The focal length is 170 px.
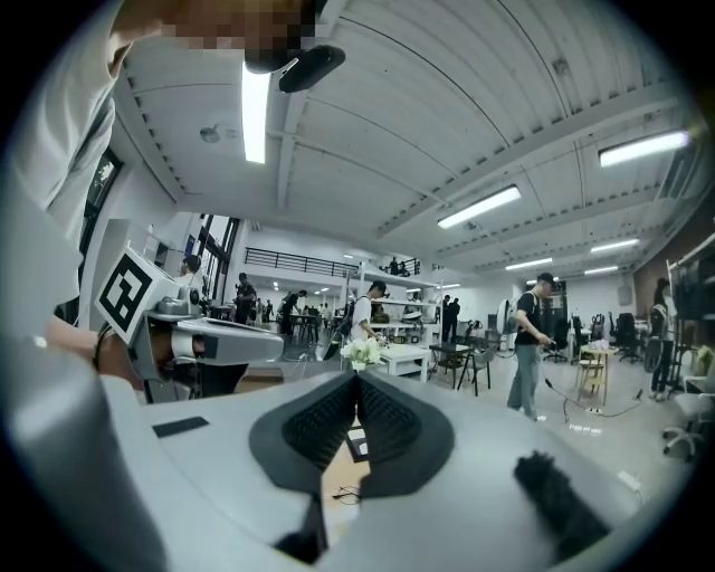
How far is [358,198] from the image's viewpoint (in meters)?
2.396

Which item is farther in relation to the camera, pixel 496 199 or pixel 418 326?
pixel 418 326

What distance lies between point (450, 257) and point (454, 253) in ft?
1.385

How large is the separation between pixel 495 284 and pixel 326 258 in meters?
5.410

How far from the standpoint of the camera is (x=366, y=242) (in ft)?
11.067

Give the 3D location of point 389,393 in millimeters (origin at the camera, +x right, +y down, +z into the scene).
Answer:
(14, 55, 77)

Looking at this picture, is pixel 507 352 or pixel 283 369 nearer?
pixel 283 369

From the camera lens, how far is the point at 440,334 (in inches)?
129.75

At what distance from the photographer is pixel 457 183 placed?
1.758m

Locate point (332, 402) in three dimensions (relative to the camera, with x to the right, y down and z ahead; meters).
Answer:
(-0.016, 0.063, 0.080)

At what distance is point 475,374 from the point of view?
2125mm

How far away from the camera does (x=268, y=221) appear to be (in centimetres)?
258.1

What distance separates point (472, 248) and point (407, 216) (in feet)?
6.180

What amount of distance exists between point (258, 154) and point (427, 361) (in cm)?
287.4

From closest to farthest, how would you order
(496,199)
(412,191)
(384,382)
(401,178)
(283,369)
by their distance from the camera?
(384,382)
(496,199)
(401,178)
(412,191)
(283,369)

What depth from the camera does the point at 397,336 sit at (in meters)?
2.372

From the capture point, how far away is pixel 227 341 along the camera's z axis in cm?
11.4
